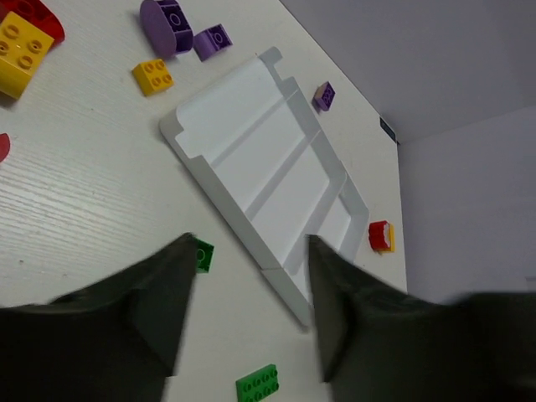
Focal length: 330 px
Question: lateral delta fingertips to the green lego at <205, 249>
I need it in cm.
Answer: Roughly 5.8 centimetres to the left.

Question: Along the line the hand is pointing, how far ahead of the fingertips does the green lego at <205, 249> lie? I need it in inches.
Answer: Around 4.4 inches forward.

